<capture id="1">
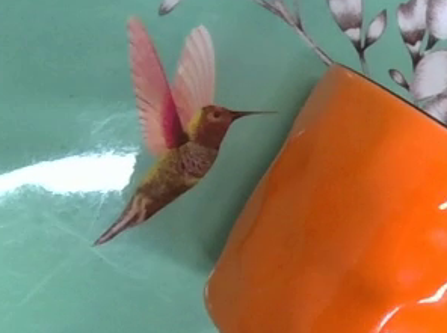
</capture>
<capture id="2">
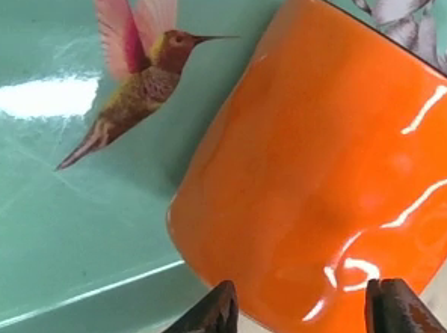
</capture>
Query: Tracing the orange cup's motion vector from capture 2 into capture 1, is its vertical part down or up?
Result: down
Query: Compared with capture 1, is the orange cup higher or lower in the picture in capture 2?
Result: higher
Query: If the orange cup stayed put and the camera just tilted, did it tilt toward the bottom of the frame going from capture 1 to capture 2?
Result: yes
